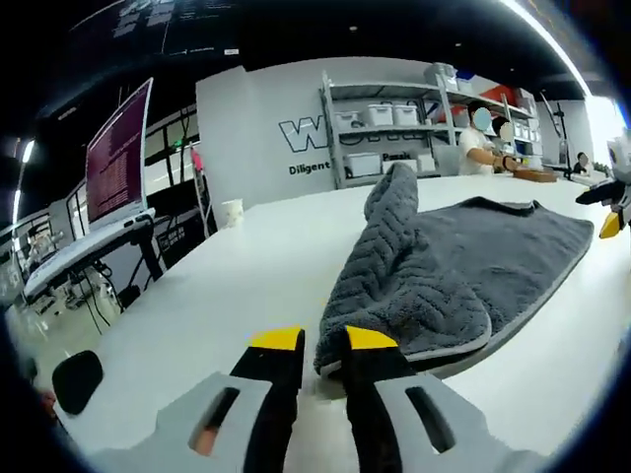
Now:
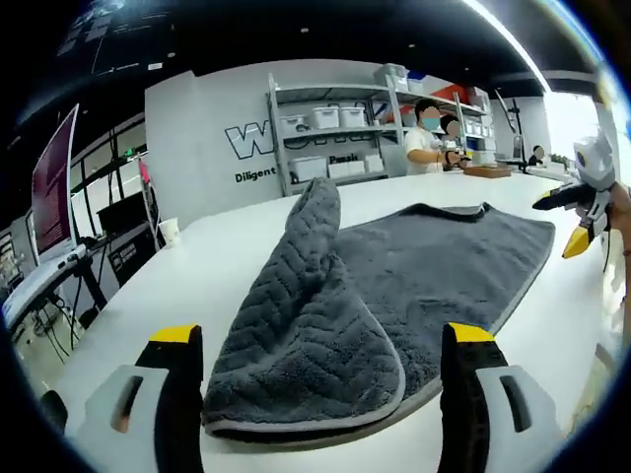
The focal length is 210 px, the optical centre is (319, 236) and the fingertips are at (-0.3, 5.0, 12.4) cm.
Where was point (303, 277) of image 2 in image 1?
[401, 238]
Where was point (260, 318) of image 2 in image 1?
[369, 269]
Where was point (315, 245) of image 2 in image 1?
[407, 214]
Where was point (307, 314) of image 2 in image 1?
[406, 268]
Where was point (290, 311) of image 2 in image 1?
[389, 267]
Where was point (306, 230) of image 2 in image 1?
[398, 201]
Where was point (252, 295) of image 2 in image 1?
[358, 250]
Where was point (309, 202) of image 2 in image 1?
[394, 181]
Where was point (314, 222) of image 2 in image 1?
[402, 196]
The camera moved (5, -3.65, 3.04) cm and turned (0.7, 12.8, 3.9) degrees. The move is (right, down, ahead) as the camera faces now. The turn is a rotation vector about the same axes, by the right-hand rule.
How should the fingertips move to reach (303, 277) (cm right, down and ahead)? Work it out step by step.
In image 1: (401, 238)
Lens distortion: too large to triangulate
Estimated depth ≈ 18.6 cm
Right of the camera = (x − centre x) × depth / focal length = (303 − 319) × 18.6 / 210 = -1.4 cm
Down from the camera = (y − centre y) × depth / focal length = (277 − 236) × 18.6 / 210 = 3.6 cm
Offset = (right, down, depth) − fingertips = (-1.4, 3.6, 18.6) − (-0.3, 5.0, 12.4) = (-1.1, -1.4, 6.2) cm
If I closed now, would that point be between the fingertips? no
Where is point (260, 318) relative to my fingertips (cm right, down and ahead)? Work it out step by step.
In image 1: (369, 269)
Lens distortion: too large to triangulate
Estimated depth ≈ 15.2 cm
Right of the camera ≈ -4.7 cm
Down from the camera ≈ 6.5 cm
Offset = (right, down, depth) − fingertips = (-4.7, 6.5, 15.2) − (-0.3, 5.0, 12.4) = (-4.4, 1.5, 2.8) cm
If I closed now, would that point be between the fingertips? no
